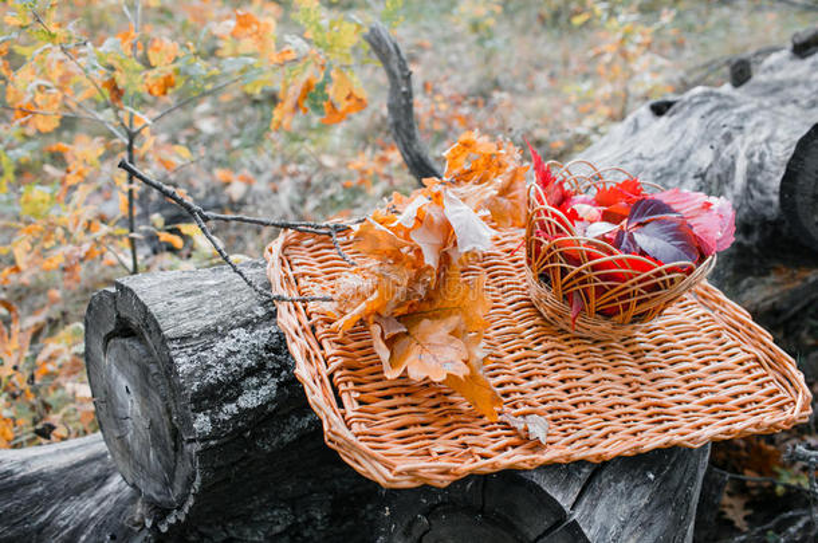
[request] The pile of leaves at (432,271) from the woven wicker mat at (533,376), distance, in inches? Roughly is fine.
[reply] around 5 inches
